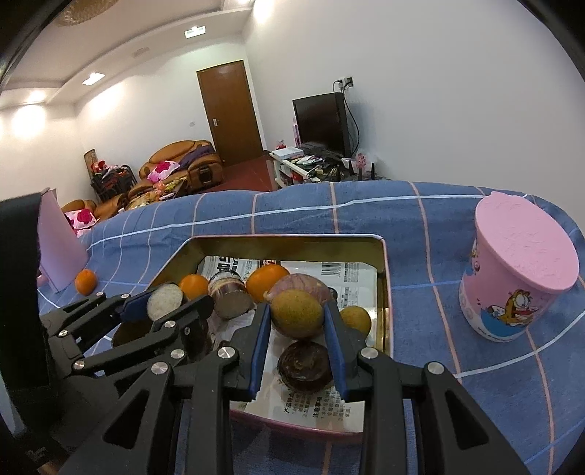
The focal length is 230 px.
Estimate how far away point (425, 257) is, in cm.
19.1
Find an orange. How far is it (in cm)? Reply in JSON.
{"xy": [265, 276], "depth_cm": 18.3}
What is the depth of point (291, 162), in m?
1.764
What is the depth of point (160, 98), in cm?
275.6
